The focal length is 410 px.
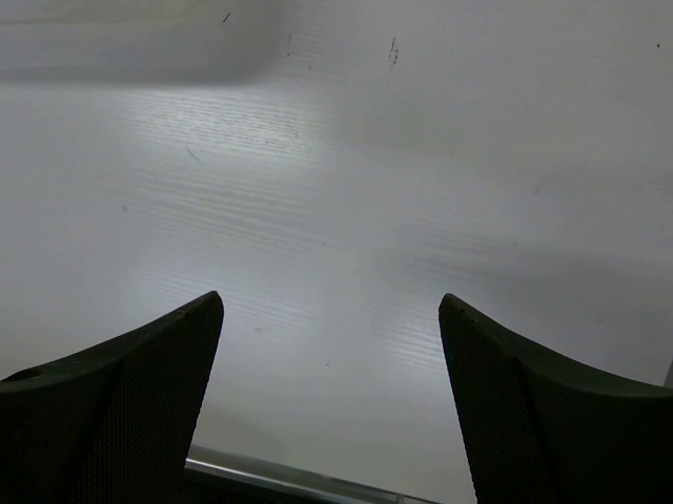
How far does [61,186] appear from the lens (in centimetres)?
32.4

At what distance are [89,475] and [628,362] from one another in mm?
335

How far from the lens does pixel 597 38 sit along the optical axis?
0.26 m

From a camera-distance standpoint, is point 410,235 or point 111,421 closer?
point 111,421

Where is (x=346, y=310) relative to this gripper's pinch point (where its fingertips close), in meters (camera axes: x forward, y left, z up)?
(0.165, -0.006, -0.027)

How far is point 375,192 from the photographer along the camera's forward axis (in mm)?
293

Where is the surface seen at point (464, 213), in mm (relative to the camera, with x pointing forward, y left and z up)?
(288, -82, 25)

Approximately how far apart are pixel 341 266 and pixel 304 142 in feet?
0.31

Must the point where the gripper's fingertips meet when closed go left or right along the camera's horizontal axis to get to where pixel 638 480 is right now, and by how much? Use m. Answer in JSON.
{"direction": "right", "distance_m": 0.044}

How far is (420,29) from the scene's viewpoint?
267 mm

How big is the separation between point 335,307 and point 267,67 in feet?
0.59

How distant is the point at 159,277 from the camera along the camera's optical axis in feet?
1.08

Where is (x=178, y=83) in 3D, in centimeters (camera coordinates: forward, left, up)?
(29.5, 12.1, 11.9)

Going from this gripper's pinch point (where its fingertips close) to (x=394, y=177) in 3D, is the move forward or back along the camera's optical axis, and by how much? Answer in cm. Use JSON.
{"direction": "forward", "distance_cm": 14.0}

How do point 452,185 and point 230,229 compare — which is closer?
point 452,185

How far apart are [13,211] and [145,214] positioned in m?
0.12

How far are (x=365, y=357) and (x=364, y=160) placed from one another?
15.0cm

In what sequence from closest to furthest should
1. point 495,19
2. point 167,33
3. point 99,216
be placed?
1. point 495,19
2. point 167,33
3. point 99,216

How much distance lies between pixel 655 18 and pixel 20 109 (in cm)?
44.5

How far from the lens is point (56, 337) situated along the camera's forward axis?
1.163ft

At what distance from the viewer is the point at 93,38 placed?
296mm

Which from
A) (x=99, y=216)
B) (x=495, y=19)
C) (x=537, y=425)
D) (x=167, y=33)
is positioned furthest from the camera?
(x=99, y=216)

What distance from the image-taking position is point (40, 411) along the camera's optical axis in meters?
0.06

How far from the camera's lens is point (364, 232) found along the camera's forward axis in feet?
0.98

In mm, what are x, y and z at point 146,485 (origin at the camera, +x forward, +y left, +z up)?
(94, 46, -54)

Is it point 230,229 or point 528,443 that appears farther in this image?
point 230,229

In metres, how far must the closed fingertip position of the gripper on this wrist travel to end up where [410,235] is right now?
0.16
